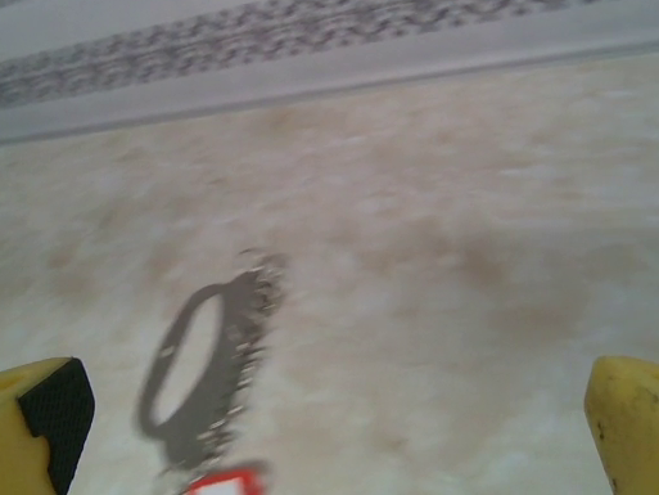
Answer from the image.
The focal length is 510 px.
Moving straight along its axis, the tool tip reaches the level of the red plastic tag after five inches.
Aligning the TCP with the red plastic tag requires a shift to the left.
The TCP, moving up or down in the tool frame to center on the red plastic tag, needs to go eight inches down.
